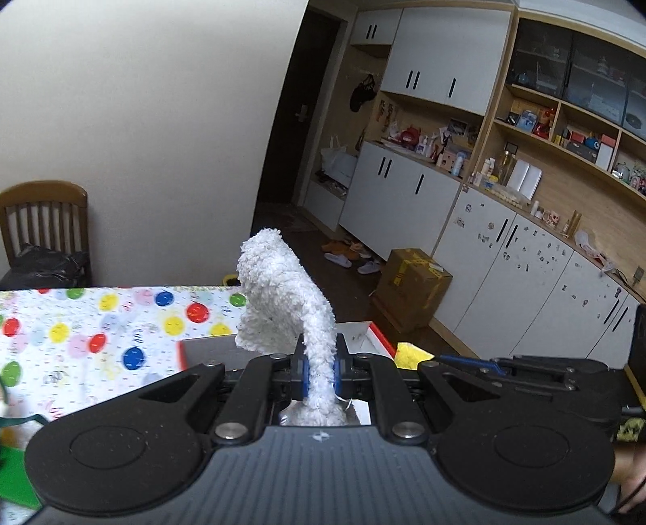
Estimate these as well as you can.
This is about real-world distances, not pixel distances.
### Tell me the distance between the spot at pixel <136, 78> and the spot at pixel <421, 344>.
around 1982 millimetres

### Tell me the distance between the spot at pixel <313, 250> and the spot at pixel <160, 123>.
around 1746 millimetres

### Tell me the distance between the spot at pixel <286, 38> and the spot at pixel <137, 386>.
around 1217 millimetres

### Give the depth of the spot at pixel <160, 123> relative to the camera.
around 886 millimetres

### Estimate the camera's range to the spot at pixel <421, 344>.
around 1772 millimetres

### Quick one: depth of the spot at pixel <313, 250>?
around 2510 millimetres

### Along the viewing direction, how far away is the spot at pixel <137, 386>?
around 342 millimetres

